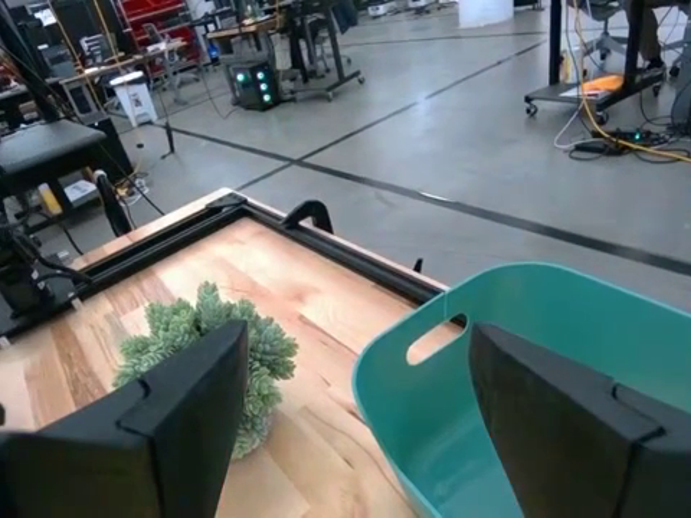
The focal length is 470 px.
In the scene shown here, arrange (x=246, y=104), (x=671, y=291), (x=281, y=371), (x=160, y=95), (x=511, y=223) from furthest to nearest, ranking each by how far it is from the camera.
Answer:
(x=160, y=95) > (x=246, y=104) > (x=511, y=223) > (x=671, y=291) > (x=281, y=371)

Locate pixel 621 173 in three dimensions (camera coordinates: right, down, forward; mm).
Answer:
(1409, -439, 2484)

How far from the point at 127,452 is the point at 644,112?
11.551 ft

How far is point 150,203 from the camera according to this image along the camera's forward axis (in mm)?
3361

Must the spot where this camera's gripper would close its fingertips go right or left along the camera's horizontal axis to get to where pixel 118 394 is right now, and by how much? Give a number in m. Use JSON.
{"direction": "left", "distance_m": 0.038}

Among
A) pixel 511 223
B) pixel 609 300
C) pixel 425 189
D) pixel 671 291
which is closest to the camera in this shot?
pixel 609 300

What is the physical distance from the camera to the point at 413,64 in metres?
5.35

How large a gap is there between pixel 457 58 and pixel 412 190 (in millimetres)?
3082

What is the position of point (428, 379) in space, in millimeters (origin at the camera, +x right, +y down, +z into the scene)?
(63, 92, 363)

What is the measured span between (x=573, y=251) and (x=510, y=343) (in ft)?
7.01

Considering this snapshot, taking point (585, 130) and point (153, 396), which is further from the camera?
point (585, 130)

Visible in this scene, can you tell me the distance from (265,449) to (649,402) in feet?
1.28

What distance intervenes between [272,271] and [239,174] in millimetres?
3111

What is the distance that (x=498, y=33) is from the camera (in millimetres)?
5479

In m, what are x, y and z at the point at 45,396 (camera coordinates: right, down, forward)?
(-0.356, 0.163, 0.530)

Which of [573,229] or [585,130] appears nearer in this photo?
[573,229]

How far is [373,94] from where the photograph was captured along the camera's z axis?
4.77m

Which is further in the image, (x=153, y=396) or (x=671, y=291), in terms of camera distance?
(x=671, y=291)

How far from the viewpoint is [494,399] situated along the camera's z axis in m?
0.10

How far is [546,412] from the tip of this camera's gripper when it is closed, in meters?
0.04

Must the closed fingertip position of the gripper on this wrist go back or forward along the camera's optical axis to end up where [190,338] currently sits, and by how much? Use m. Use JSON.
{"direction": "forward", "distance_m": 0.235}

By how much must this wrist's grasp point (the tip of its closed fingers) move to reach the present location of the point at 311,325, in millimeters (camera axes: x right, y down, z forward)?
(-44, 59, 439)

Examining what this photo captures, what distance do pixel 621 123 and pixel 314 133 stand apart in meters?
2.28

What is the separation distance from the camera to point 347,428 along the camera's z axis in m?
0.42

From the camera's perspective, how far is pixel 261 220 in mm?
802

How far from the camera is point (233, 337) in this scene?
93mm

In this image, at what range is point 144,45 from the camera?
5912 millimetres
